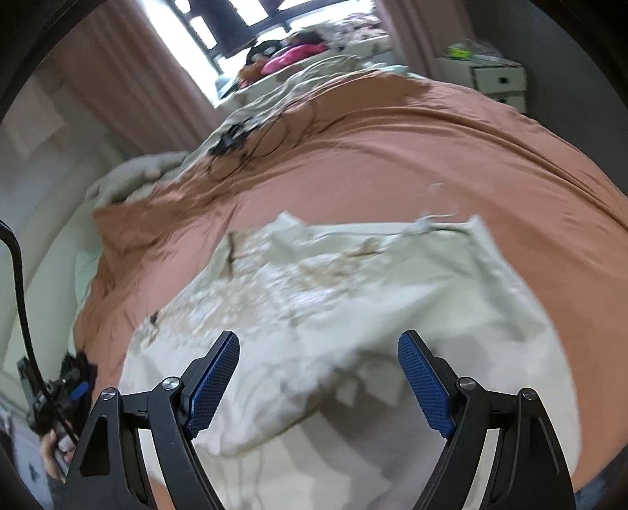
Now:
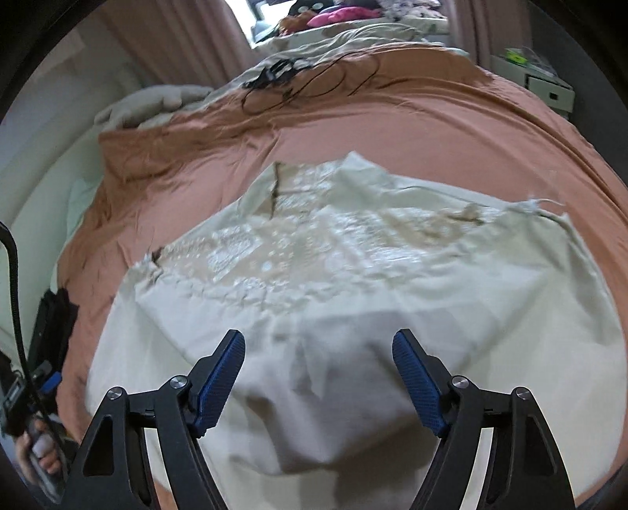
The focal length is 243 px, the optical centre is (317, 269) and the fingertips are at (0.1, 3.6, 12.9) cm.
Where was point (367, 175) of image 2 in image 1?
[292, 232]
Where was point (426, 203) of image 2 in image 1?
[335, 247]
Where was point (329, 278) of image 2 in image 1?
[257, 323]
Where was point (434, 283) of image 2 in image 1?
[324, 317]
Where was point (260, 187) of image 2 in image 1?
[219, 256]
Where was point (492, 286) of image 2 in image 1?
[373, 312]
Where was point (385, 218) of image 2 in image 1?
[301, 268]
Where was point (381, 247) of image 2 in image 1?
[300, 292]
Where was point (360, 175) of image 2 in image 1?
[286, 234]
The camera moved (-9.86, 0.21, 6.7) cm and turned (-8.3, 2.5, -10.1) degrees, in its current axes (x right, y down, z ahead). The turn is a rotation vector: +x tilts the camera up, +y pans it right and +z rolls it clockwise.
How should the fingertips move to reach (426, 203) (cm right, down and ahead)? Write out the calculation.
Match in image 1: (335, 247)
Lens distortion: too large to triangulate
Depth by eye ≈ 23.4 cm
Right of the camera ≈ 11.6 cm
Down from the camera ≈ -7.1 cm
From the fingertips = (right, down, depth) - fingertips = (11.6, -7.1, 23.4) - (0.1, 3.6, 12.9) = (11.5, -10.7, 10.5) cm
Between the fingers? no
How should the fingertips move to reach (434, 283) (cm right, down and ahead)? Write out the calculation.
Match in image 1: (324, 317)
Lens distortion: too large to triangulate
Depth by eye ≈ 19.5 cm
Right of the camera ≈ 10.3 cm
Down from the camera ≈ 1.2 cm
From the fingertips = (right, down, depth) - fingertips = (10.3, 1.2, 19.5) - (0.1, 3.6, 12.9) = (10.2, -2.4, 6.6) cm
Between the fingers? no
